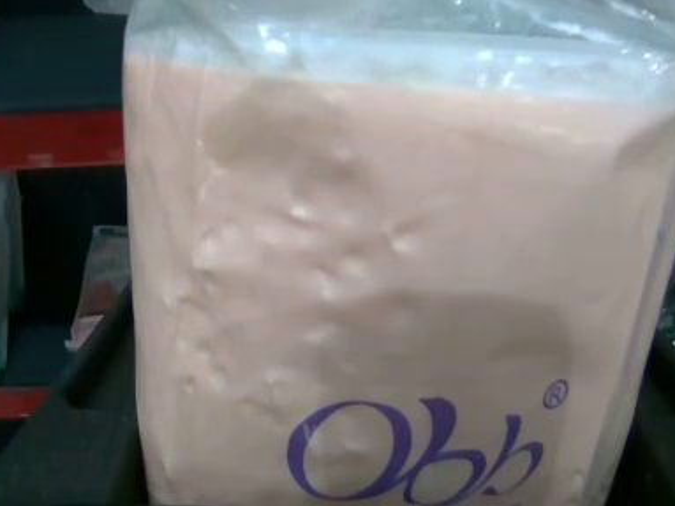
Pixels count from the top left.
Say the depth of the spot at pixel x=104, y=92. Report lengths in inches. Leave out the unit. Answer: 16.7
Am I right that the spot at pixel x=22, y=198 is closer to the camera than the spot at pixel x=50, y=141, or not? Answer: no
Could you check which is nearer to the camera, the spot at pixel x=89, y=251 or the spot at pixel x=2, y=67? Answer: spot at pixel x=2, y=67
